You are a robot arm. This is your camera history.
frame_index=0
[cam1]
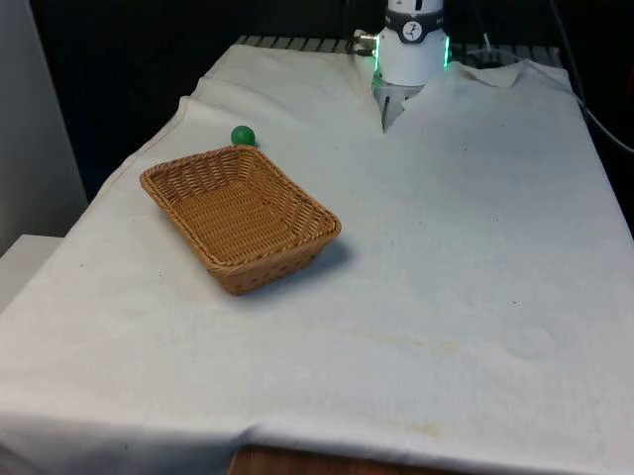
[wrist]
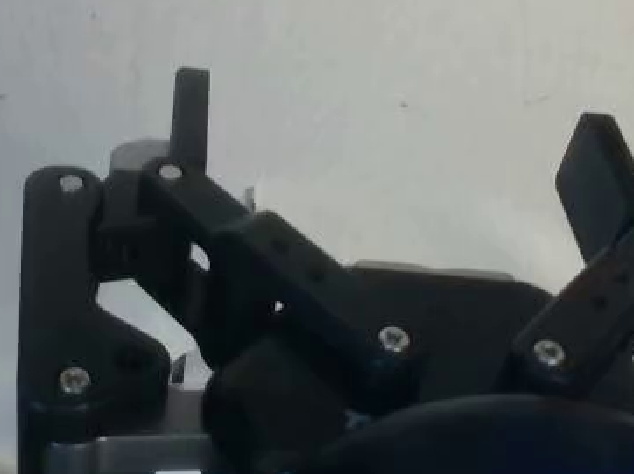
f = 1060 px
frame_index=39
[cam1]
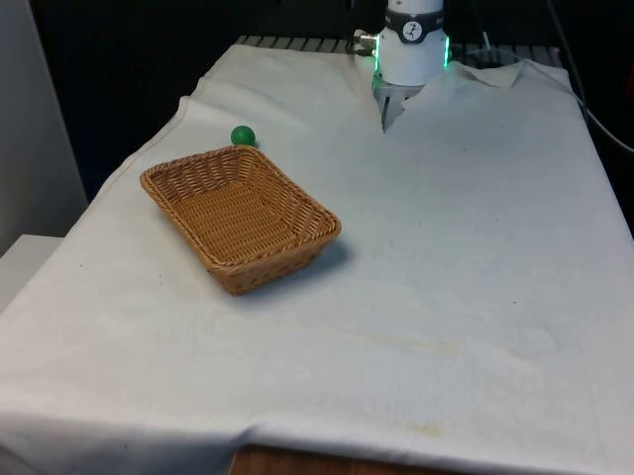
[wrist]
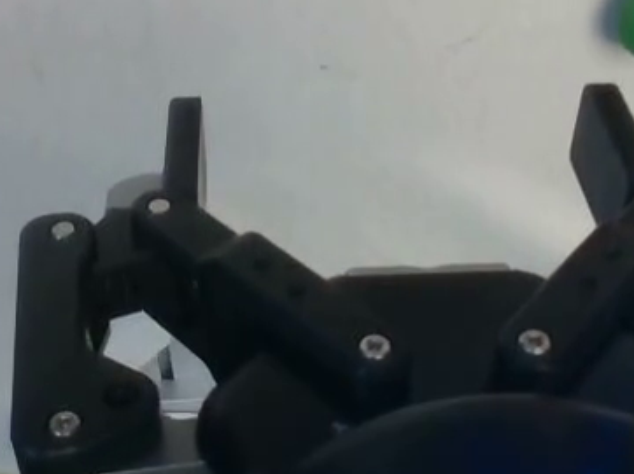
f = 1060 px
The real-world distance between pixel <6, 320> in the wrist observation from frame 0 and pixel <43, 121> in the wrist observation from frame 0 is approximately 0.161m.
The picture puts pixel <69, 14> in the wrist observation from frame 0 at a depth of 0.544m.
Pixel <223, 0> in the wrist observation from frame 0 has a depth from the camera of 0.548m.
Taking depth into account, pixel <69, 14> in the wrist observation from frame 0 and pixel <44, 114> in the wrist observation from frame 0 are 0.064m apart.
